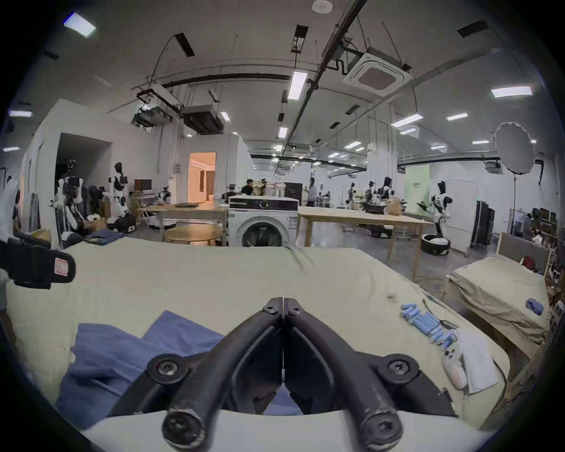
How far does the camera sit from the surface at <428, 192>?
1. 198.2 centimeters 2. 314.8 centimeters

2

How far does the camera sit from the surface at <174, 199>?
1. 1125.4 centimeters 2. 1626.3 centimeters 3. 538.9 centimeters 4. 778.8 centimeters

3

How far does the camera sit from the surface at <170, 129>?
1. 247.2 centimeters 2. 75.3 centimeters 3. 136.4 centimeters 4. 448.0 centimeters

4

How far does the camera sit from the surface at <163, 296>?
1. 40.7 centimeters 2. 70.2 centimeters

1

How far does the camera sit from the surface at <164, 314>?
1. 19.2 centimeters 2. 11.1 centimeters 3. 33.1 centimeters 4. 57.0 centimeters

3

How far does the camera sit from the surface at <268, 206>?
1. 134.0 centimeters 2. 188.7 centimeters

1

